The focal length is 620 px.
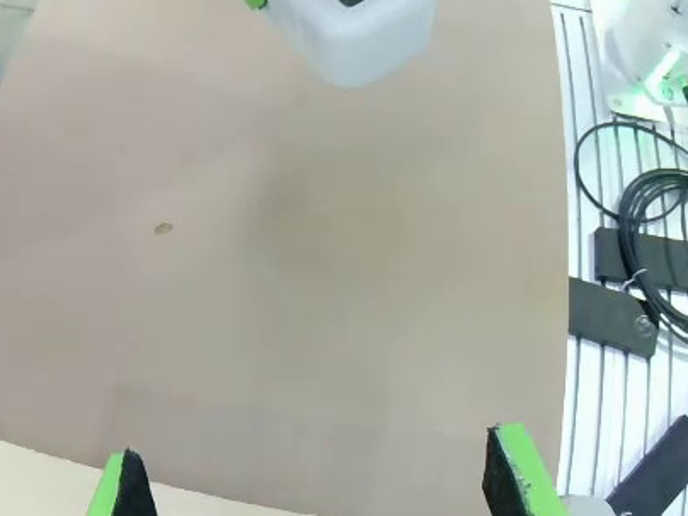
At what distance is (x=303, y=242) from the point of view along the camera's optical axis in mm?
524

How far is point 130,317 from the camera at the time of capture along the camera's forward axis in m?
0.498

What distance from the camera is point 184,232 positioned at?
52.7 cm

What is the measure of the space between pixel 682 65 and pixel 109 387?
0.759m

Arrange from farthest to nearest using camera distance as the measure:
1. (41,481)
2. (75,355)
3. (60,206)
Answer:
(60,206) → (75,355) → (41,481)

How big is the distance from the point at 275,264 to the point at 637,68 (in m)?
0.567

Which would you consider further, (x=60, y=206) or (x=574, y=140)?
(x=574, y=140)

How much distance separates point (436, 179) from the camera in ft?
1.793

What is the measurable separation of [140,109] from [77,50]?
12.6 cm

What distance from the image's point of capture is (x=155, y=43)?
1.996ft

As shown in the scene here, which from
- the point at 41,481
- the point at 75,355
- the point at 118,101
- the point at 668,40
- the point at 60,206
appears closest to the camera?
the point at 41,481

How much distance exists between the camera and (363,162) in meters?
0.553

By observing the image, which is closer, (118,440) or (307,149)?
(118,440)

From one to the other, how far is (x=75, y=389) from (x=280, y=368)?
0.175 meters

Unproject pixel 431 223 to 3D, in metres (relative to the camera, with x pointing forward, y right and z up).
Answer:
(0.531, 0.076, 0.030)

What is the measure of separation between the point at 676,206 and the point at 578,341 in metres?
0.227

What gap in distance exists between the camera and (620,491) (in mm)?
565

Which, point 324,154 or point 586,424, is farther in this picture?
point 586,424

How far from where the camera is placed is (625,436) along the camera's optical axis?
0.605 m

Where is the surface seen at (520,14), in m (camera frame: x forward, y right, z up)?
(0.624, 0.198, 0.266)

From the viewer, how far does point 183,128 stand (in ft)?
1.859

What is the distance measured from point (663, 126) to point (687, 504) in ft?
1.565

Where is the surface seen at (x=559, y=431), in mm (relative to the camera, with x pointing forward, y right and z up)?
(466, 177, -138)
